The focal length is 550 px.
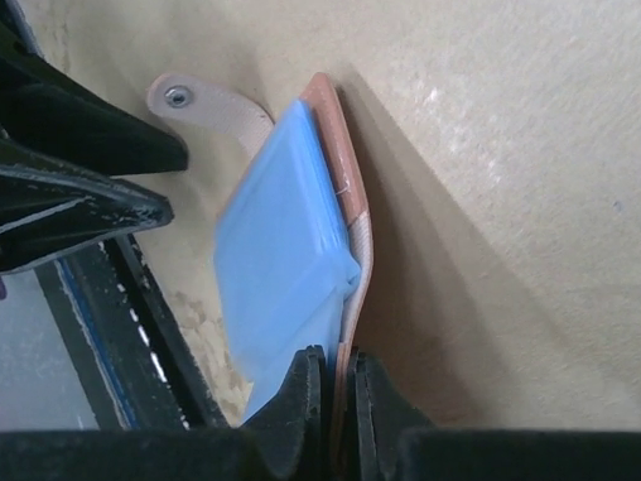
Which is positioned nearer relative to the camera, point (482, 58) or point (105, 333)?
point (482, 58)

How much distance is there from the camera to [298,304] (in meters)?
0.182

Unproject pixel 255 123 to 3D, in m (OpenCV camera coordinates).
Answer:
(-0.027, -0.049, 0.228)

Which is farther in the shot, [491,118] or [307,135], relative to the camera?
[307,135]

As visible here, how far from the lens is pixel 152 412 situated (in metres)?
0.346

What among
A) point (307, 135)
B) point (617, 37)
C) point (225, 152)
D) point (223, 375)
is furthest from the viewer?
point (223, 375)

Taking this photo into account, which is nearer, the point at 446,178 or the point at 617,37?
the point at 617,37

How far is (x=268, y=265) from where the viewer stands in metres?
0.204

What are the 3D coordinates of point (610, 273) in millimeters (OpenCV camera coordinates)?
(78, 9, 143)

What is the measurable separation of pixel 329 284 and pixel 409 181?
0.048 meters

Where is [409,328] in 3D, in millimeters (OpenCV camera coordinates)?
(32, 32, 195)

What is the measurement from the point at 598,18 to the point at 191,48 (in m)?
0.184

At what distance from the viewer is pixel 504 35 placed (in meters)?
0.153

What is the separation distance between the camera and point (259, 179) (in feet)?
0.693

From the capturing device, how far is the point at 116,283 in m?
0.353

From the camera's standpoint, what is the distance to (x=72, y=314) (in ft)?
1.319

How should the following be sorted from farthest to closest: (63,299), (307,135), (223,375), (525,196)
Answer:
(63,299) → (223,375) → (307,135) → (525,196)

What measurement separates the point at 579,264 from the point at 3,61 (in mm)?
241

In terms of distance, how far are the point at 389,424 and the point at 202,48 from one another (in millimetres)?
213

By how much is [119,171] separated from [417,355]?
17.8 centimetres

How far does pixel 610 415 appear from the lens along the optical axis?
0.149m

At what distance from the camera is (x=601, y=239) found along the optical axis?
0.144 metres

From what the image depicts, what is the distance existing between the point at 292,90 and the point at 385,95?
47mm
